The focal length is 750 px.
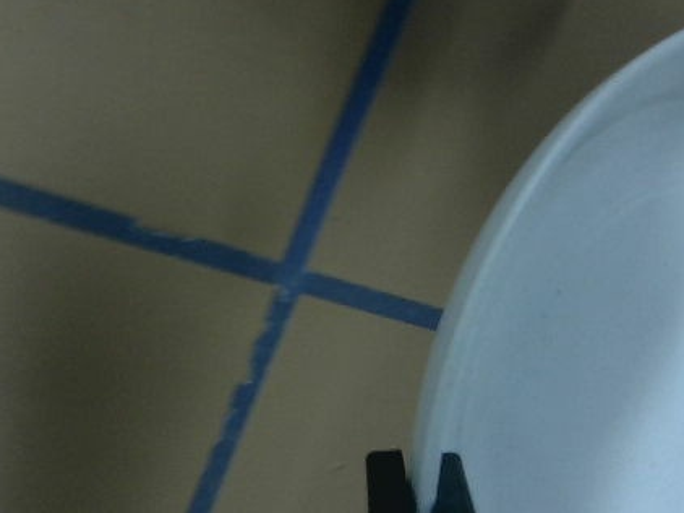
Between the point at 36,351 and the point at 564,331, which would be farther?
the point at 36,351

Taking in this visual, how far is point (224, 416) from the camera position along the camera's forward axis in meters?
0.31

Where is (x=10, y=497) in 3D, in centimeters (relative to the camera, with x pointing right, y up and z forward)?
(-12.7, -9.2, 29.4)

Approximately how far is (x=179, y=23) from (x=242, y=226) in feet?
0.25

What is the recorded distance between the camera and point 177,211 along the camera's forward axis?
0.921 feet

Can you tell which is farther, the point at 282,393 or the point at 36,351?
the point at 282,393

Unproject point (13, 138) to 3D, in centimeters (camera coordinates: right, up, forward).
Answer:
(-11.3, 4.0, 25.9)

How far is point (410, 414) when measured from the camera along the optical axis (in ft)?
1.09

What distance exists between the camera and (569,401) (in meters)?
0.20

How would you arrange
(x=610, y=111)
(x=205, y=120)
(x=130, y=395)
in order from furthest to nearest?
(x=130, y=395) → (x=205, y=120) → (x=610, y=111)

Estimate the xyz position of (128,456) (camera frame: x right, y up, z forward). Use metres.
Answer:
(-0.084, -0.079, 0.302)

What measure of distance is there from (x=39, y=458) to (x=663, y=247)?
0.24m

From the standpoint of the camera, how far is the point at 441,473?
14.9cm

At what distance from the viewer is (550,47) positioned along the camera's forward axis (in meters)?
0.30

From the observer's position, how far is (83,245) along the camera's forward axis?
0.903 ft

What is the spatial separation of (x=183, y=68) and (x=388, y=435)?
0.579ft

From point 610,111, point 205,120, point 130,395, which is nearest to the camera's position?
point 610,111

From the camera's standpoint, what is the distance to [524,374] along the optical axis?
19.5 cm

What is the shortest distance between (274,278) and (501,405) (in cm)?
12.8

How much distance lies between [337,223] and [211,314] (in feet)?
0.20

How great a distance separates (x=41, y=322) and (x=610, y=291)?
19.9cm

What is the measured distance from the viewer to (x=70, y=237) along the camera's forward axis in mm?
273
